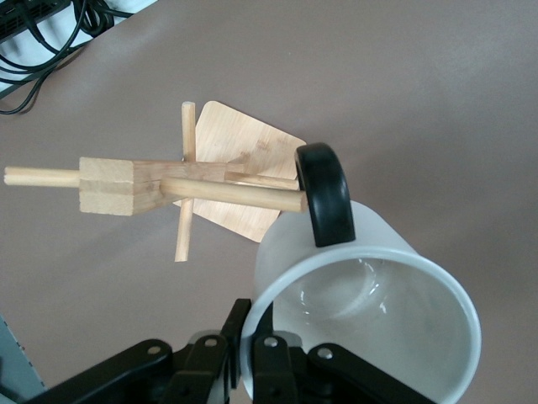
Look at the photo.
With x increasing rightward in the image, would sorting the list [the black handle, the rack peg] by ascending x leave it unchanged?
A: yes B: no
Answer:
B
Would moving the gripper leftward in the image take it from the rack peg toward the black handle?
A: no B: yes
Answer:
A
